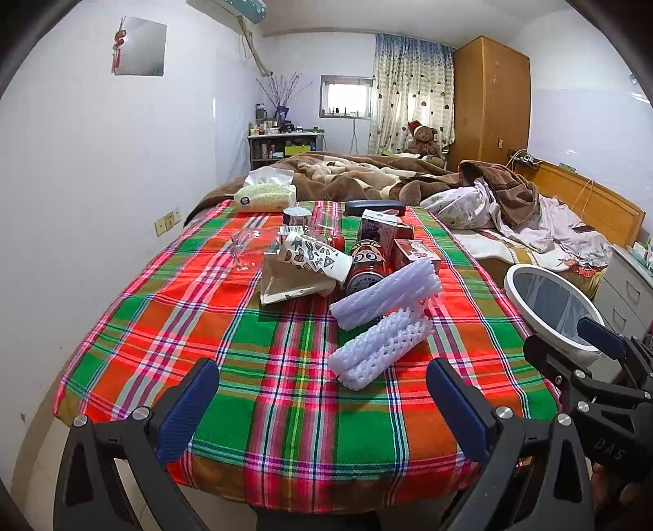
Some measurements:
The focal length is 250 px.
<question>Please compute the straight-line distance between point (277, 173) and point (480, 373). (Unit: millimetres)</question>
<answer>approximately 578 millimeters</answer>
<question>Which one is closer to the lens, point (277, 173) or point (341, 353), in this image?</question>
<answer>point (341, 353)</answer>
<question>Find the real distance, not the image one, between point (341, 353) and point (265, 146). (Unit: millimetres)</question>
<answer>approximately 2594 millimeters</answer>
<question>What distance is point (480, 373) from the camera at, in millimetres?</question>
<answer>approximately 201 millimeters</answer>
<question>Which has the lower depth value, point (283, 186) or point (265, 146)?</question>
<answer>point (283, 186)</answer>
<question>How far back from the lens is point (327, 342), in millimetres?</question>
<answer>approximately 242 millimeters</answer>
